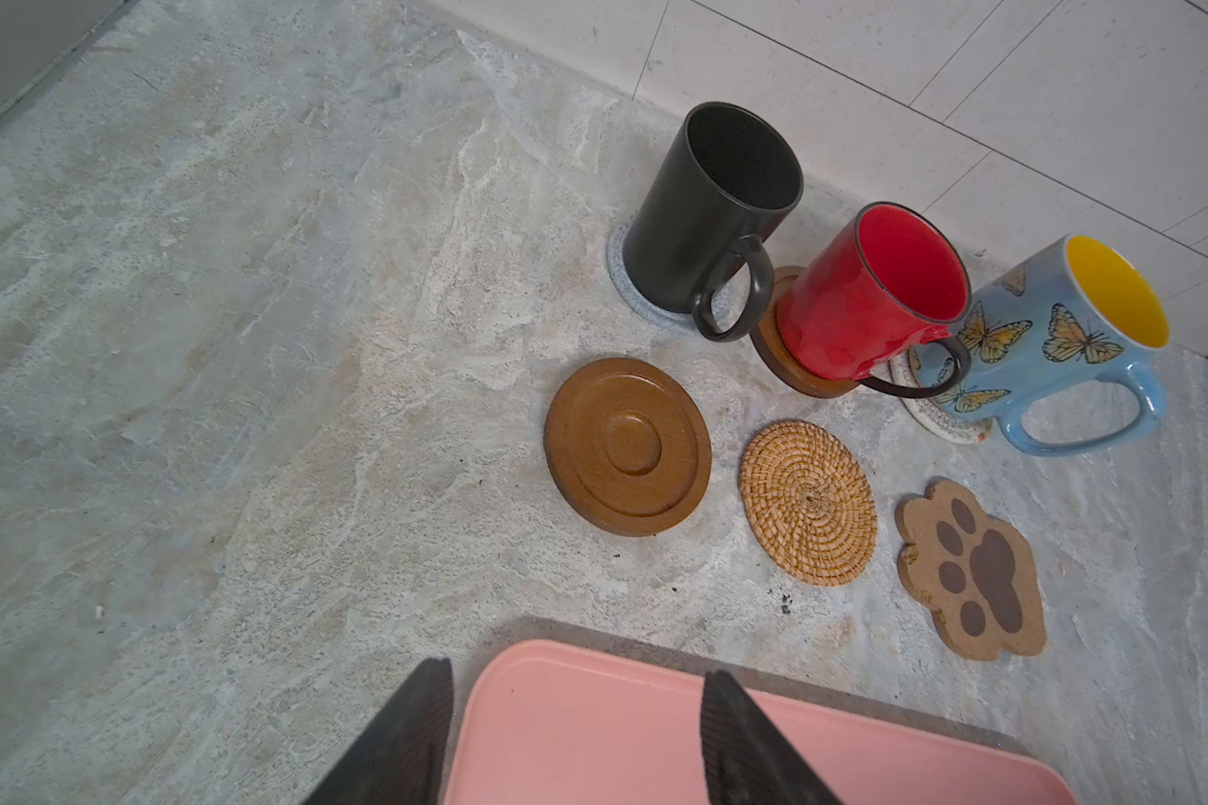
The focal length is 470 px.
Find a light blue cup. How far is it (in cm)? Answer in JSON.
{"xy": [1069, 322], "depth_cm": 29.6}
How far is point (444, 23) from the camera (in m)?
0.409
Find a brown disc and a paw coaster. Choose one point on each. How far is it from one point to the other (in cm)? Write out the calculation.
Brown disc: pixel (628, 434), depth ~ 30.3 cm
Paw coaster: pixel (967, 559), depth ~ 34.0 cm
Difference in the image plane ~ 26.5 cm
Depth difference = 34.0 - 30.3 = 3.7 cm
Distance = sqrt(difference in the image plane**2 + depth difference**2) = sqrt(26.5**2 + 3.7**2) = 26.8 cm
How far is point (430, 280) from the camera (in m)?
0.313
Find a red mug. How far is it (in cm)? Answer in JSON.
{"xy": [878, 295], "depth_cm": 28.6}
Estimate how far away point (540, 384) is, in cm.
30.7
